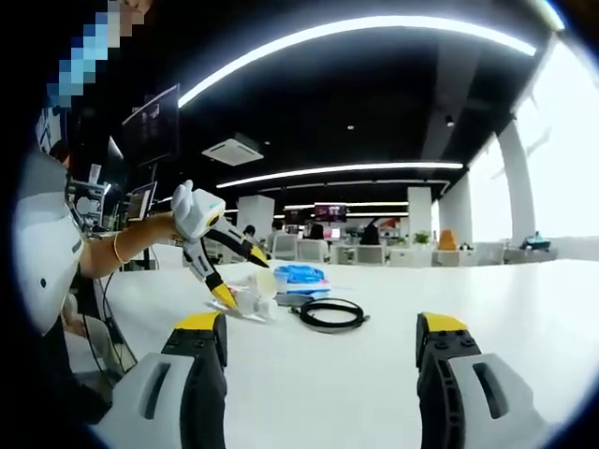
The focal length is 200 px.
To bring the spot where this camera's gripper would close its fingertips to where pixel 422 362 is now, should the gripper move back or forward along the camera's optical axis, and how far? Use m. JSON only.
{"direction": "back", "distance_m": 0.061}

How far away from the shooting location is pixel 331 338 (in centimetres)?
27.7

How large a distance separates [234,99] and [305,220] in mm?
2786

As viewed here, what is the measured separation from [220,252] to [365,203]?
4.077m

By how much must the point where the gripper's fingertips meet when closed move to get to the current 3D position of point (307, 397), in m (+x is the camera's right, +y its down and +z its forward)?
(-0.022, 0.108, 0.012)

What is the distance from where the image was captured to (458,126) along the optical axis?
2.441 meters

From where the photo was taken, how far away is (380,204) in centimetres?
550.5

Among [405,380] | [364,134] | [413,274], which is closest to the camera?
[405,380]

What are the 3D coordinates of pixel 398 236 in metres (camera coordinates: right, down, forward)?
(2.262, 0.242, 5.357)

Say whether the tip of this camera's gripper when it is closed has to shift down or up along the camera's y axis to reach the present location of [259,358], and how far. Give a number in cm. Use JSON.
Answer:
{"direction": "down", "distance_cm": 11.1}

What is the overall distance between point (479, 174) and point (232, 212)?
21.236 feet

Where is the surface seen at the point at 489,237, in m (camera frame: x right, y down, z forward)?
(3.218, 0.178, 2.737)

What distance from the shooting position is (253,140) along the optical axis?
3474 mm

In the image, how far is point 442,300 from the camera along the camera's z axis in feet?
1.371

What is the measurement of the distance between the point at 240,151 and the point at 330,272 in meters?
3.475

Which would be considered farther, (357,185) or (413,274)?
(357,185)

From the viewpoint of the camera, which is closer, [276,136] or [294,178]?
[276,136]

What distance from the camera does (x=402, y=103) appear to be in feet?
7.372

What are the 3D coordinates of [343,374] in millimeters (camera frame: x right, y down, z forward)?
(29, 166, 179)

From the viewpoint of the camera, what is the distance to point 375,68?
1697 mm

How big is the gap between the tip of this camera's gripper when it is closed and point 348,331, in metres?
0.215

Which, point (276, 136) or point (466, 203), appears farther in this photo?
point (466, 203)

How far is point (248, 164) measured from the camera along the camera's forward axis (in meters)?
4.422

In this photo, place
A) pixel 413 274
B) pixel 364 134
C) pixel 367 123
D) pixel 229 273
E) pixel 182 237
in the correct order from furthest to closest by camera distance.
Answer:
pixel 364 134
pixel 367 123
pixel 413 274
pixel 229 273
pixel 182 237

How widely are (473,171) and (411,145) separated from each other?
1754 millimetres

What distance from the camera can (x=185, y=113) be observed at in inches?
90.78

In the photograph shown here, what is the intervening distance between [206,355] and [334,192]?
5.673 metres
